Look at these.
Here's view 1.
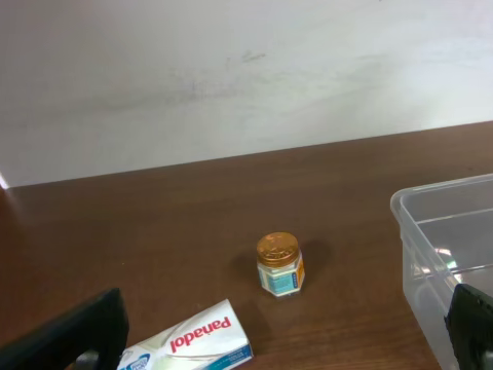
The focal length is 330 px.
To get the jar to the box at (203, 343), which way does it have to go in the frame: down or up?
down
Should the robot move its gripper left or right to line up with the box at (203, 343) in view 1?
left
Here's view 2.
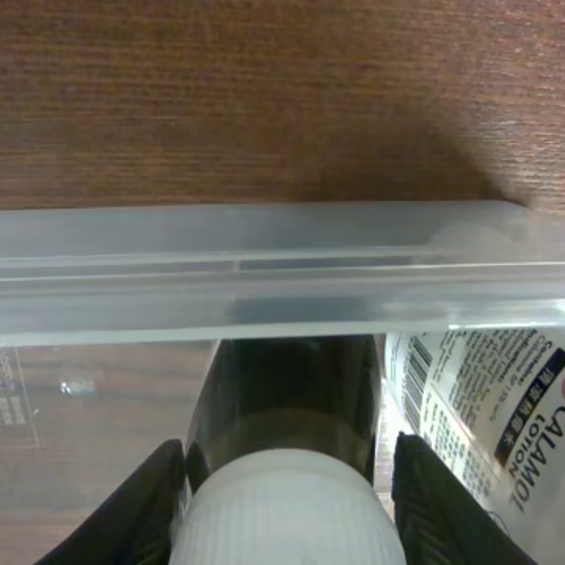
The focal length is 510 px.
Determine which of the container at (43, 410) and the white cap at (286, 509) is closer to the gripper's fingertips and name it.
white cap
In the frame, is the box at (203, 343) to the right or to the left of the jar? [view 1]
left
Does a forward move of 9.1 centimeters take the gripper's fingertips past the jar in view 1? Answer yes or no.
no
